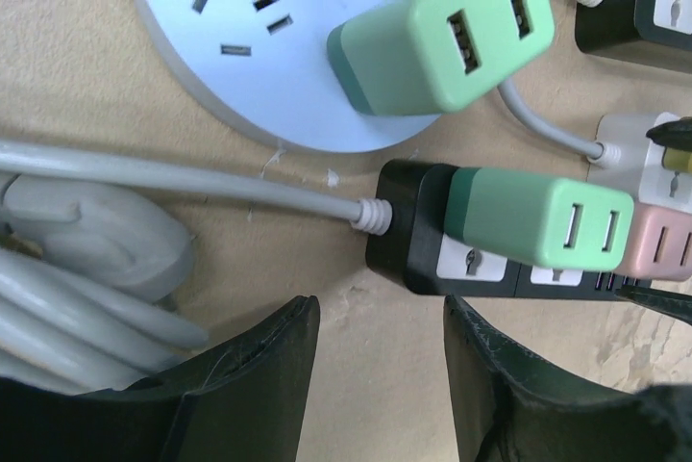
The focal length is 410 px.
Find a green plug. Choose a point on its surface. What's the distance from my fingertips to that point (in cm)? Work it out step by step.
Where the fingertips would meet: pixel (379, 305), depth ≈ 14.8 cm
Green plug: pixel (552, 221), depth ≈ 11.0 cm
Ahead = object depth - fingertip depth = 11.0 - 14.8 = -3.8 cm
Right of the fingertips ≈ 4.8 cm
Down from the fingertips ≈ -2.8 cm
Total distance = sqrt(ahead^2 + right^2 + down^2) = sqrt((-3.8)^2 + 4.8^2 + (-2.8)^2) = 6.7 cm
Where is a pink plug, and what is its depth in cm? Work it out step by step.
Position in the image: (668, 231)
Opposite edges: (653, 278), (673, 210)
Size in the image = sqrt((673 - 653)^2 + (278 - 210)^2) = 71 px
Physical size ≈ 2.4 cm
Distance = focal length * physical size / size in the image = 410 * 2.4 / 71 = 13.9 cm
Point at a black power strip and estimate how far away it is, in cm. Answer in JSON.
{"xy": [416, 255], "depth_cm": 14.6}
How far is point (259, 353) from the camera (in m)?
0.090
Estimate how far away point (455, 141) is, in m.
0.182
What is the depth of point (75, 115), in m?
0.117
